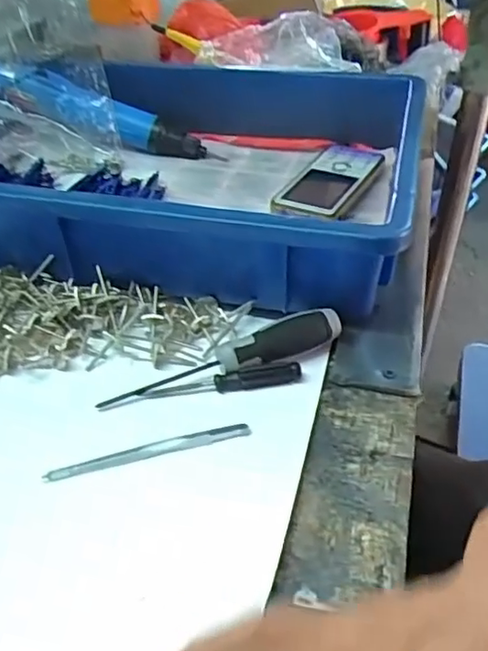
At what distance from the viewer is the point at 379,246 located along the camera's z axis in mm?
335

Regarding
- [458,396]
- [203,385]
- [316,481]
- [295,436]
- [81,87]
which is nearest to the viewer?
[316,481]

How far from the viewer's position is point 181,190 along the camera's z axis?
545mm

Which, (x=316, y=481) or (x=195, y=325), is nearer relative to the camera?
(x=316, y=481)

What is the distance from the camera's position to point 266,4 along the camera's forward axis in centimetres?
93.4

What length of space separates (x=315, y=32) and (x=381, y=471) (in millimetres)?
556

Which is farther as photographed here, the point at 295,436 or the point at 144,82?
the point at 144,82

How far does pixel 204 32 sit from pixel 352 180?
13.27 inches

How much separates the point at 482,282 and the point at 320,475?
149.2 cm

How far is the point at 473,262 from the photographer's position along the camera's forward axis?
171.1 cm

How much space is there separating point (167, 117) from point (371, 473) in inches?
17.31

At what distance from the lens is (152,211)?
0.366 meters

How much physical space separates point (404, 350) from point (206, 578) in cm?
19.5

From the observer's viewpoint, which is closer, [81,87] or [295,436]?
[295,436]

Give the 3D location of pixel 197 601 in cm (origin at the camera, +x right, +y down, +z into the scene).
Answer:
(-3.0, 17.8, 38.8)

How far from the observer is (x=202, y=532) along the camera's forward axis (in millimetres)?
399

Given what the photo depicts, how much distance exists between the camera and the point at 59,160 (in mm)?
598

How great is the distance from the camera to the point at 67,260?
1.373 feet

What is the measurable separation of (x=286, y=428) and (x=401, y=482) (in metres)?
0.107

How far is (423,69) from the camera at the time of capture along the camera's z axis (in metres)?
0.755

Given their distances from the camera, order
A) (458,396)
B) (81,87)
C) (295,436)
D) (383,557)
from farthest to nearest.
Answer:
(458,396), (81,87), (295,436), (383,557)

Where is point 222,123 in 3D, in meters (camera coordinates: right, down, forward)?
(-0.021, -0.207, 0.626)

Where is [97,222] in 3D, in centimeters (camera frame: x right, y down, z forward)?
(-9.1, -6.4, 38.3)
